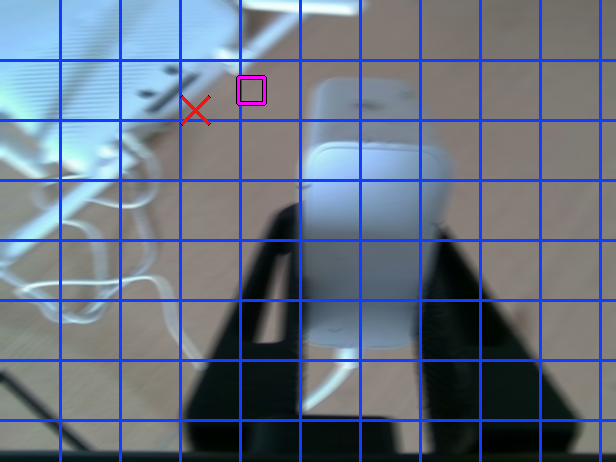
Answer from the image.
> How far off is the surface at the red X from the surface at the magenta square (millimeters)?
Approx. 54 mm
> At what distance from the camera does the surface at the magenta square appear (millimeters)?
Approx. 379 mm
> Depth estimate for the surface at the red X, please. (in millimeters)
Approx. 375 mm
